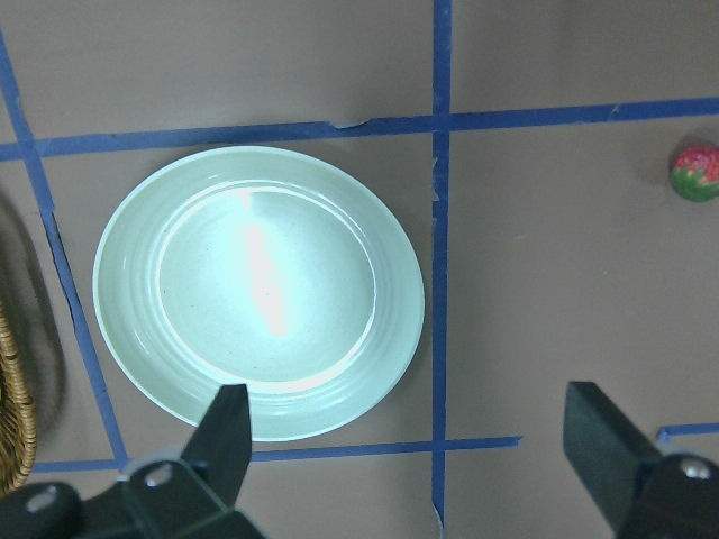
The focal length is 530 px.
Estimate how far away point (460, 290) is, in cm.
34.1
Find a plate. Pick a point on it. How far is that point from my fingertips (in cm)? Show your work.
Where the fingertips would meet: pixel (406, 395), depth ~ 15.9 cm
Plate: pixel (253, 268), depth ~ 32.7 cm
Forward = object depth - fingertip depth = 32.7 - 15.9 = 16.8 cm
Right of the fingertips ~ -8.3 cm
Down from the fingertips ~ -3.8 cm
Distance = sqrt(forward**2 + right**2 + down**2) = sqrt(16.8**2 + (-8.3)**2 + (-3.8)**2) = 19.1 cm
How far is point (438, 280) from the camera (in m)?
0.34
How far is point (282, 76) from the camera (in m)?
0.29
